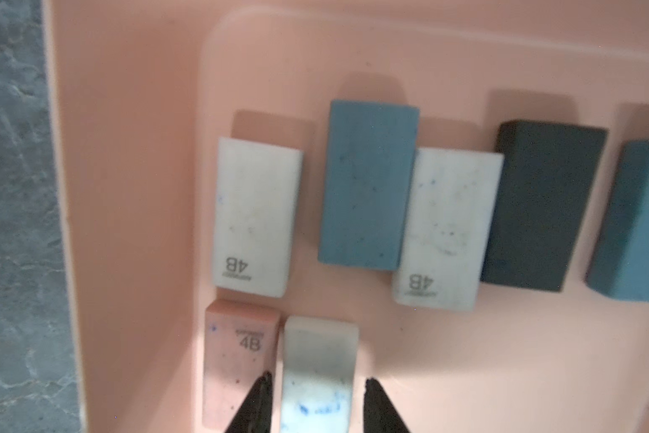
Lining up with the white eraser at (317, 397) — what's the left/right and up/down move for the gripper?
left 0.002 metres, down 0.004 metres
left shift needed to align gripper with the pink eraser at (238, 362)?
yes
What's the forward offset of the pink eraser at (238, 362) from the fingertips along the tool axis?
~0.006 metres
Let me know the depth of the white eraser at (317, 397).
~0.098 metres
